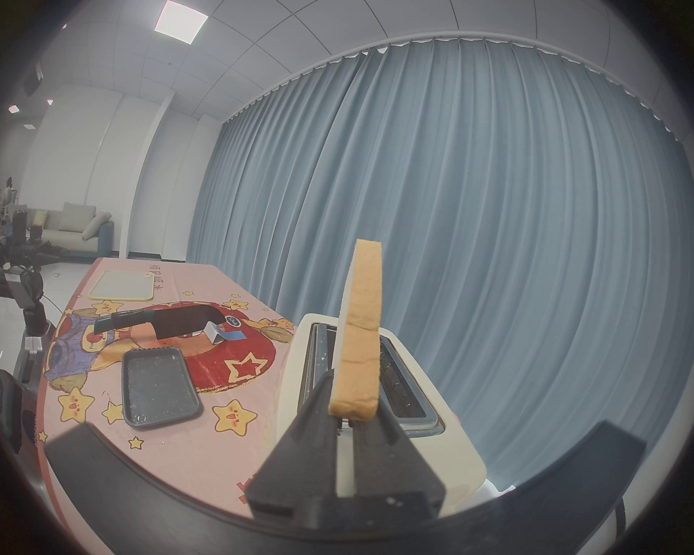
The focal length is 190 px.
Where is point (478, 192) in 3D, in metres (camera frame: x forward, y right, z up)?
(0.697, 0.593, 0.385)

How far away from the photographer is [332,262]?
1125 millimetres

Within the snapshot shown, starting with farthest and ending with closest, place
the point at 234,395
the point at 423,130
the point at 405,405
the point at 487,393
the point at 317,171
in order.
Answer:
1. the point at 317,171
2. the point at 423,130
3. the point at 487,393
4. the point at 234,395
5. the point at 405,405

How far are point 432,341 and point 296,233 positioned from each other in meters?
1.00

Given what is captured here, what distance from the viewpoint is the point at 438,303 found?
790mm

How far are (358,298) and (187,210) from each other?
13.537 ft

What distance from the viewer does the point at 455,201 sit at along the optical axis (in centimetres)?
76.6

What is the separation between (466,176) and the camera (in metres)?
0.73

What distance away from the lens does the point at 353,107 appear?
3.456 feet

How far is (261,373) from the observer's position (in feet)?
0.99

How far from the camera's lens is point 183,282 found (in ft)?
1.79

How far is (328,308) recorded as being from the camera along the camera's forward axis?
3.608 ft

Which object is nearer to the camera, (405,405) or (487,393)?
(405,405)

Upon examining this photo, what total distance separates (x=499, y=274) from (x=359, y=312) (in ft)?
2.88

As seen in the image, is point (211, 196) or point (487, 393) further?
point (211, 196)

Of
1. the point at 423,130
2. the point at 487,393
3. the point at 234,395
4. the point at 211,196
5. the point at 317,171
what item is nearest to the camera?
the point at 234,395

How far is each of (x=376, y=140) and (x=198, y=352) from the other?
1.24 metres

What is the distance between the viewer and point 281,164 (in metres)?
1.37

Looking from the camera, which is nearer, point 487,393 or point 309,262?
point 487,393

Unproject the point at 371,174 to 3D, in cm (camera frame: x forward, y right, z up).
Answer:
(94.2, 13.4, 55.8)

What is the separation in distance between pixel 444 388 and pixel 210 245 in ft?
9.42

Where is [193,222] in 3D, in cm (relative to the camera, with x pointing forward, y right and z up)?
(281.0, -285.1, 101.7)

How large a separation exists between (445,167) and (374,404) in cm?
100.5
